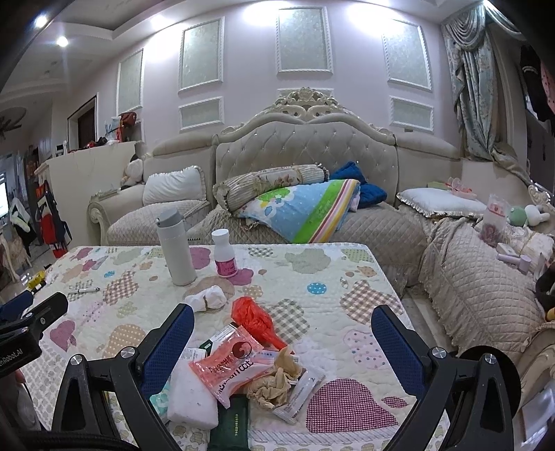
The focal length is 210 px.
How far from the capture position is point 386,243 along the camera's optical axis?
103.3cm

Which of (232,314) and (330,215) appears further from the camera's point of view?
(330,215)

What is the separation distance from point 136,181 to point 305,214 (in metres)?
1.800

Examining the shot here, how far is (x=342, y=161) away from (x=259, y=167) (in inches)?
23.84

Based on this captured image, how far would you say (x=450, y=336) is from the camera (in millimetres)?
718

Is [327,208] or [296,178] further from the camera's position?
[296,178]

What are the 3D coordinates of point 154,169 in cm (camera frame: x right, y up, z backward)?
(-121.2, 75.8, -174.1)

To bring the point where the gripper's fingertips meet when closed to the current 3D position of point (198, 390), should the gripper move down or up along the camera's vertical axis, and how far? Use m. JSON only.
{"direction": "down", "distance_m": 0.135}

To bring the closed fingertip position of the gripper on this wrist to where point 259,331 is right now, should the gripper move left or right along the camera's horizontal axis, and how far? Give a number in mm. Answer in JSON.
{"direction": "left", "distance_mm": 29}

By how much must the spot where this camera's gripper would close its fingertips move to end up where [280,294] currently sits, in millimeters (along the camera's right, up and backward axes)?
(1, -60, -302)

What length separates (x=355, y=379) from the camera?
24.7 centimetres

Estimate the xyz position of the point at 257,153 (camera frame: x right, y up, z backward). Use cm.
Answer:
(-15.8, 69.3, -148.6)

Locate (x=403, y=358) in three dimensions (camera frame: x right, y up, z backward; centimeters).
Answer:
(5.4, -4.8, -7.2)

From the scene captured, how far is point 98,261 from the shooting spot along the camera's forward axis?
57.2 cm

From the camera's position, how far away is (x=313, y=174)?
1.235 m

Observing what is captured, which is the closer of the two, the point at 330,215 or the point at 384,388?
the point at 384,388

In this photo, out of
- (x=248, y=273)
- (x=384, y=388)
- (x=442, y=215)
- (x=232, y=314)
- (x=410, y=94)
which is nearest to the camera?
(x=384, y=388)

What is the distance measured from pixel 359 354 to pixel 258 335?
0.159 meters

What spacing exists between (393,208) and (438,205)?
0.330m

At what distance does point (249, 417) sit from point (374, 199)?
50.66 inches

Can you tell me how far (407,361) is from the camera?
68 millimetres

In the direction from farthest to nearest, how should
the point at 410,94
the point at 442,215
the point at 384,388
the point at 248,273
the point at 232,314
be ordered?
the point at 410,94, the point at 442,215, the point at 248,273, the point at 232,314, the point at 384,388

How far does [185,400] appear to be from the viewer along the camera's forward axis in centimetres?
18.1

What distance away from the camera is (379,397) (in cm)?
21.3

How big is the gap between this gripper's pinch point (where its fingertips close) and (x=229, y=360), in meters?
0.173

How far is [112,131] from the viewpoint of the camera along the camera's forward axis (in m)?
1.473

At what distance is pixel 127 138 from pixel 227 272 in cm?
224.6
